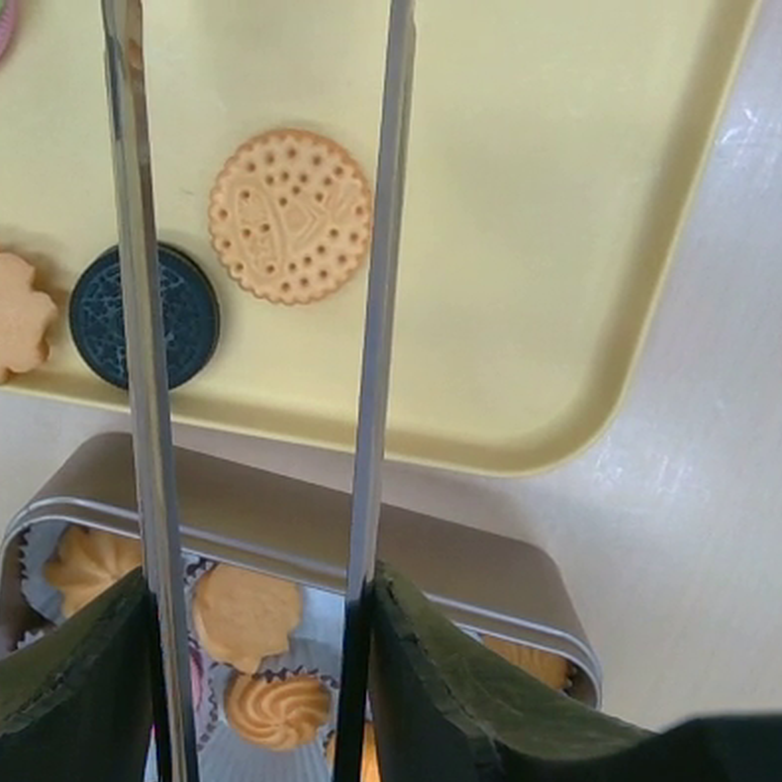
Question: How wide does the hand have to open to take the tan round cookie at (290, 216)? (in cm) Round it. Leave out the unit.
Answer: 5

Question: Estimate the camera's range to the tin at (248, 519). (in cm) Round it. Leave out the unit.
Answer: 24

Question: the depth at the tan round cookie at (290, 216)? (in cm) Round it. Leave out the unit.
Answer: 23

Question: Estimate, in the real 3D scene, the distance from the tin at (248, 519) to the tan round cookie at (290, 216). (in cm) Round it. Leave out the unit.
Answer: 9

